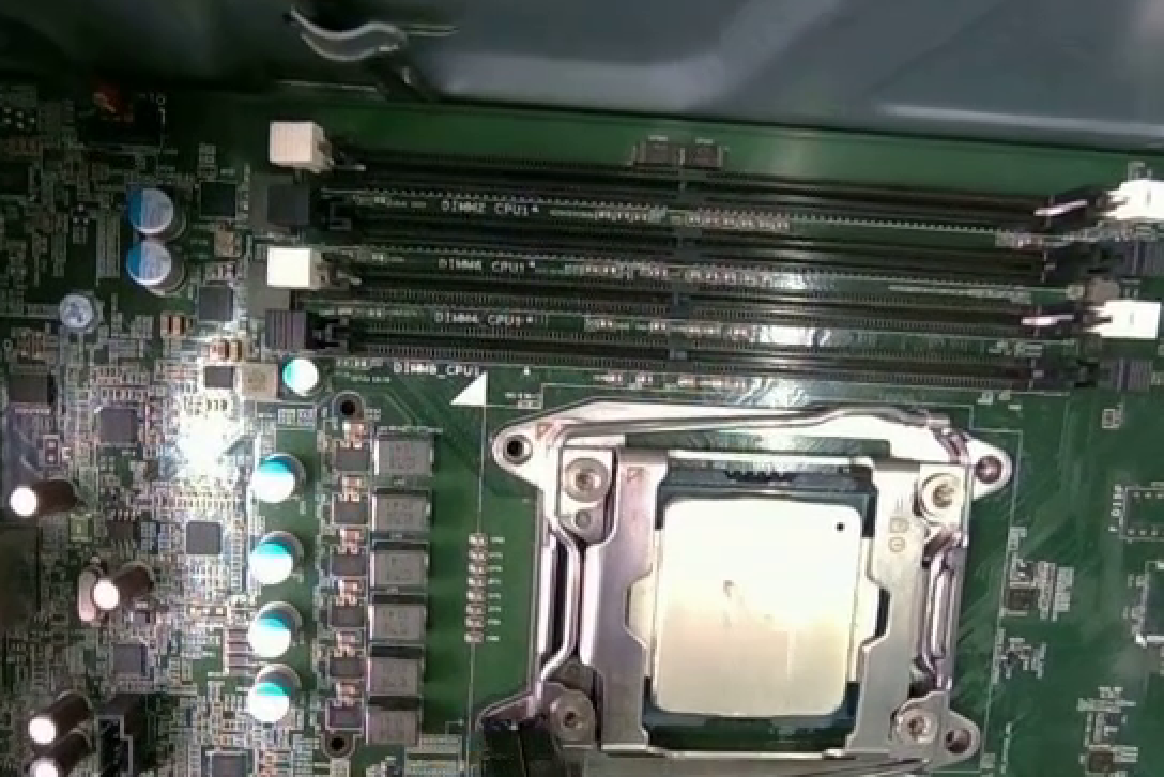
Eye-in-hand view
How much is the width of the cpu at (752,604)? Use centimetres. 3.9 centimetres
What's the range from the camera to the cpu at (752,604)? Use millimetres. 163 millimetres
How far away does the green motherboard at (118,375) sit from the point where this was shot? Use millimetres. 160 millimetres
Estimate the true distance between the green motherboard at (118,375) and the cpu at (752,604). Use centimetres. 12.8 centimetres
